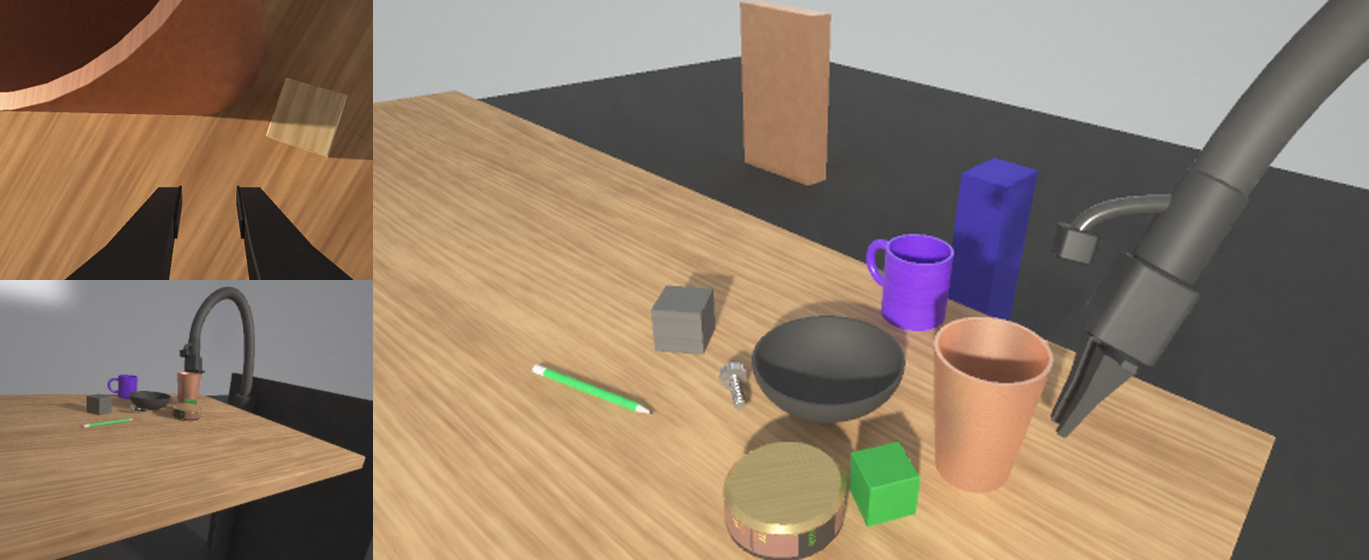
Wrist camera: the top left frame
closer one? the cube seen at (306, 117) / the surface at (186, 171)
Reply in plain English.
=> The cube seen at (306, 117).
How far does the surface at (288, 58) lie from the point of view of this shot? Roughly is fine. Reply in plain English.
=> Roughly 6 inches from the viewpoint.
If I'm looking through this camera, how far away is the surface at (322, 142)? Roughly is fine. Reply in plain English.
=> Close to 5 inches.
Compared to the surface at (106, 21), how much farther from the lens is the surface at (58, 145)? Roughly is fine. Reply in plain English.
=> Estimated 2 inches.
